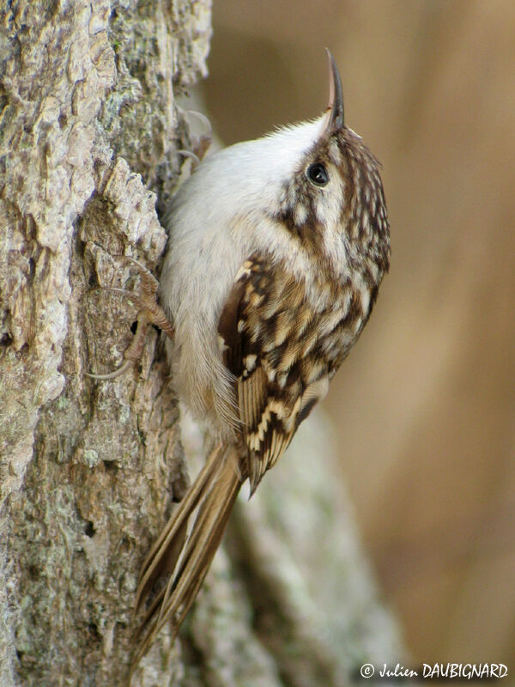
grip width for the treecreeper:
0.041 metres.
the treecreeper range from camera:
0.198 metres.
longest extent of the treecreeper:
0.118 metres.
